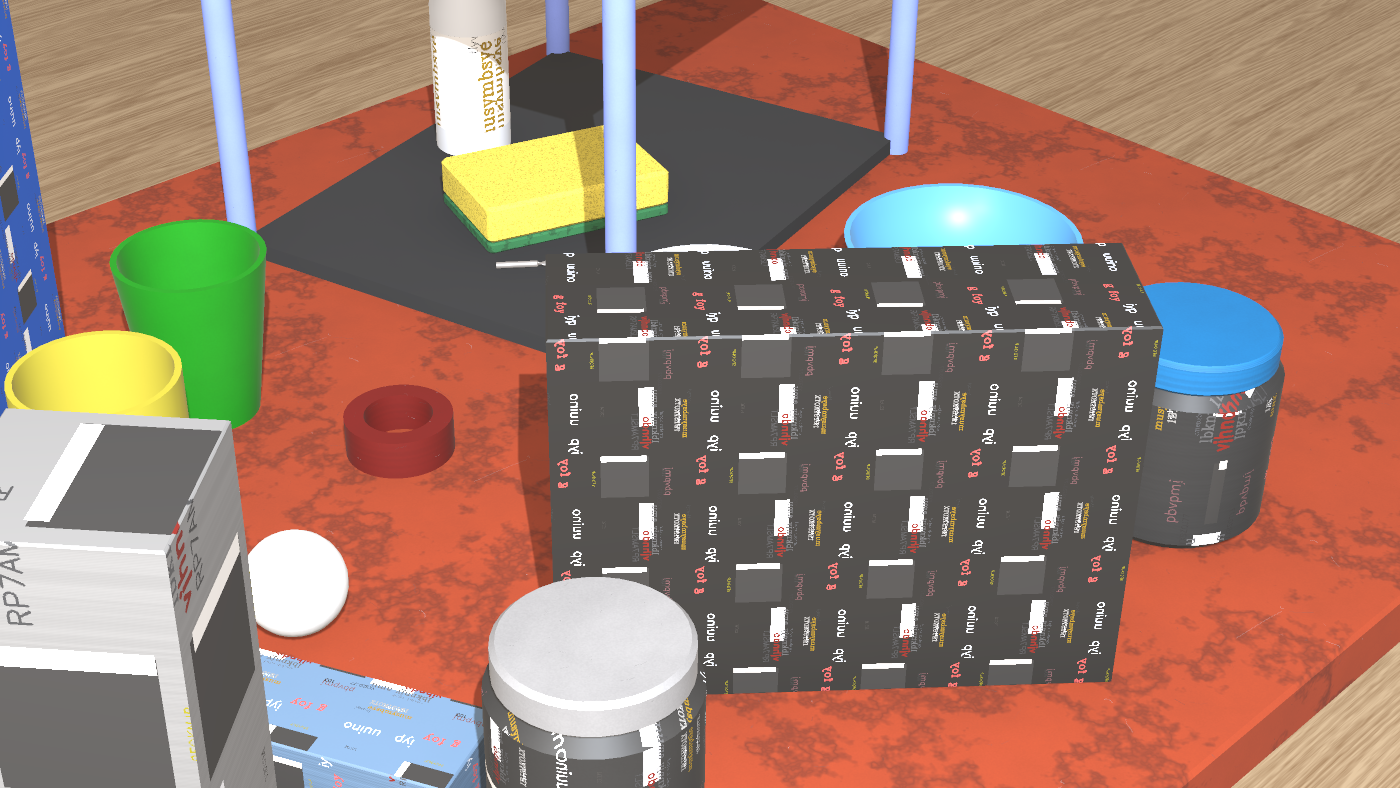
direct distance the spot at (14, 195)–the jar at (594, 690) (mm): 437
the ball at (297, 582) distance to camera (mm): 856
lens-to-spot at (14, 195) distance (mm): 971
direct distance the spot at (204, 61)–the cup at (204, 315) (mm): 2573
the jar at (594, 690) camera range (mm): 688
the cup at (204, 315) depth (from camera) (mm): 965
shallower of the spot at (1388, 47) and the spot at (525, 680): spot at (525, 680)
